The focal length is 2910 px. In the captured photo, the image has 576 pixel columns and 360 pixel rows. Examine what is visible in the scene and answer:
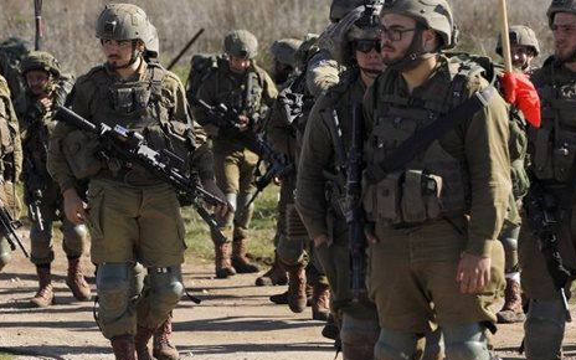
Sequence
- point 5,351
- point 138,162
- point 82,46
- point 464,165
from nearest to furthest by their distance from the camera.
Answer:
1. point 464,165
2. point 138,162
3. point 5,351
4. point 82,46

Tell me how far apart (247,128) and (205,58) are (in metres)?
0.85

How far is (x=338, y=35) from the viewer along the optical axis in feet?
44.2

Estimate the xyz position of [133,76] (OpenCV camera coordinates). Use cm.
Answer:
(-83, -56, 1570)

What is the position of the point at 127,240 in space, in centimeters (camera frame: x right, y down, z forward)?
(-86, 32, 1554)

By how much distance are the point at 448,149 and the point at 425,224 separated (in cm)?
31

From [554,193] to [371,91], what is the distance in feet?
4.50

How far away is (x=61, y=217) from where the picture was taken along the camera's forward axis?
23.0 metres

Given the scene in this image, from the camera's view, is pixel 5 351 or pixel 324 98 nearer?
pixel 324 98

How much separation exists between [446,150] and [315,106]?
140 centimetres

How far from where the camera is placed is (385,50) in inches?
464

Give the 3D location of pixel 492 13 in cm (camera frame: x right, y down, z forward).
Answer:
(338, -277, 4828)

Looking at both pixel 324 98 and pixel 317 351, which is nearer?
pixel 324 98

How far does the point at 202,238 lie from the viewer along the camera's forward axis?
1129 inches

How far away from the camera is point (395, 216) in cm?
1157

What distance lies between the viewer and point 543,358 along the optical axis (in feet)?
42.6

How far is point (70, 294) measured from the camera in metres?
23.0

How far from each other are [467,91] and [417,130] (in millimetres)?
253

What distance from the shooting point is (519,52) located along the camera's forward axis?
65.7 feet

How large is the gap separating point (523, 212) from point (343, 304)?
1.02 meters

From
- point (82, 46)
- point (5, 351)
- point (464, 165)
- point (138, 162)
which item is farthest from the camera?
point (82, 46)

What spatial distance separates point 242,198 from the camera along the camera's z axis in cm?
2510

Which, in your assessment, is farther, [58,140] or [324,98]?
[58,140]
